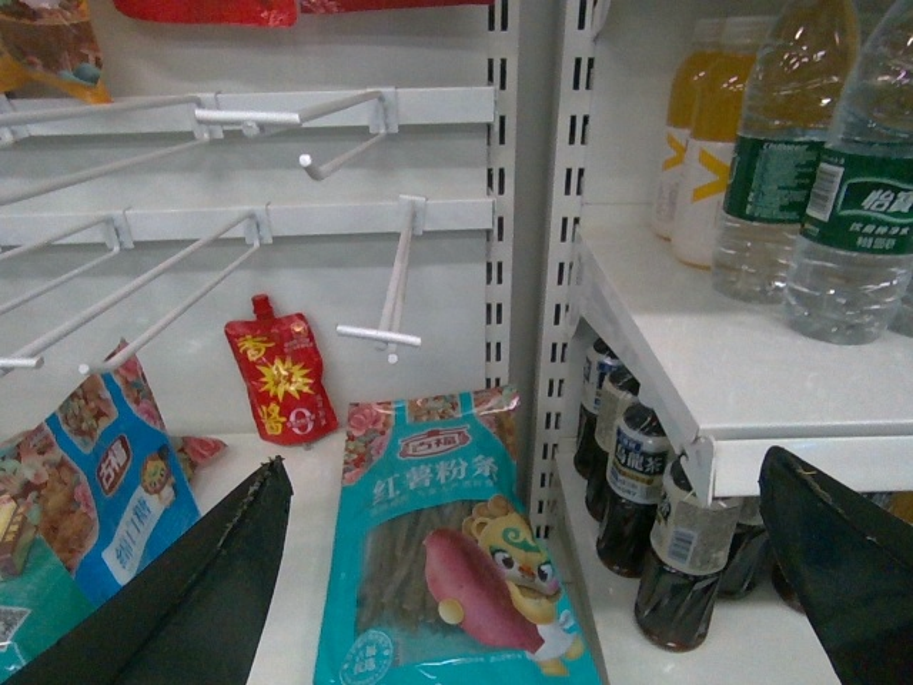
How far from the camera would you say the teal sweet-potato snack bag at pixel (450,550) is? 46.7 cm
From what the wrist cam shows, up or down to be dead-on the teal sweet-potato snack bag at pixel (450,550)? Down
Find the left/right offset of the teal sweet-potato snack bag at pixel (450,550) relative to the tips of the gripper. Left: 2.3 cm
